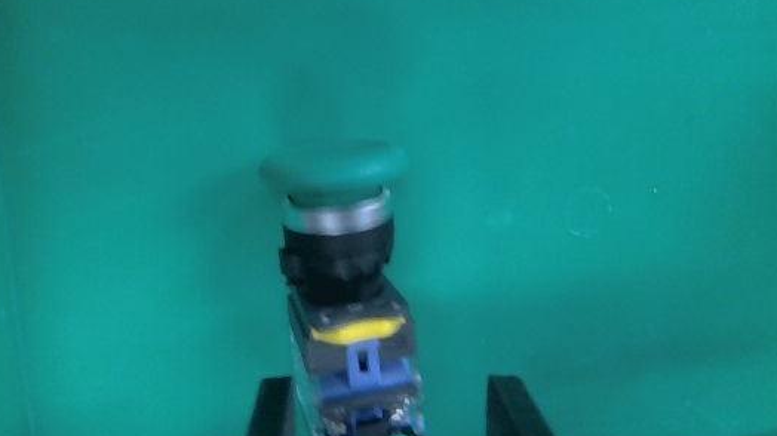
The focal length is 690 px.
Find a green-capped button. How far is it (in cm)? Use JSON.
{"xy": [322, 172], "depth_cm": 18.2}
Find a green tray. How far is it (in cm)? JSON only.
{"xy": [117, 6], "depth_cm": 18.6}
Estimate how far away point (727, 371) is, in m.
0.248
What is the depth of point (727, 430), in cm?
25.2
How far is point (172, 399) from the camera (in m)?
0.206
